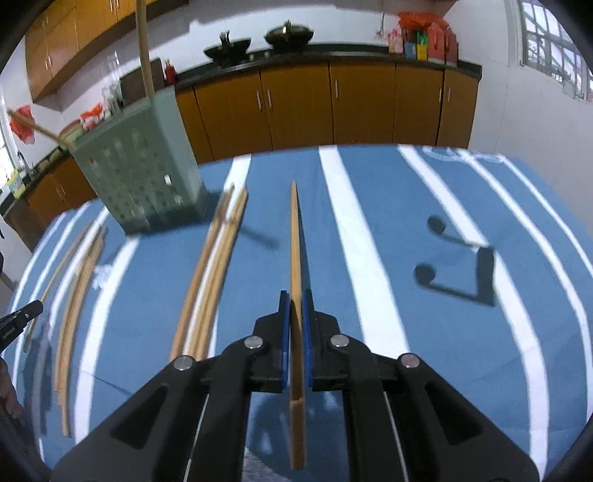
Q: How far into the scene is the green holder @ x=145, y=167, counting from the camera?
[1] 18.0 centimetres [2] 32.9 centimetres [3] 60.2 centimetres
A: [1]
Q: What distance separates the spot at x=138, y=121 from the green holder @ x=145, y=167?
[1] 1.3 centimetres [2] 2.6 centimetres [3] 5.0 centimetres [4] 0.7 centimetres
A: [3]
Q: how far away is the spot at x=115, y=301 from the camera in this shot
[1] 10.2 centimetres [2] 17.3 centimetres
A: [2]
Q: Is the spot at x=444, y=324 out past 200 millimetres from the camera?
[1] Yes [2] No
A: [2]
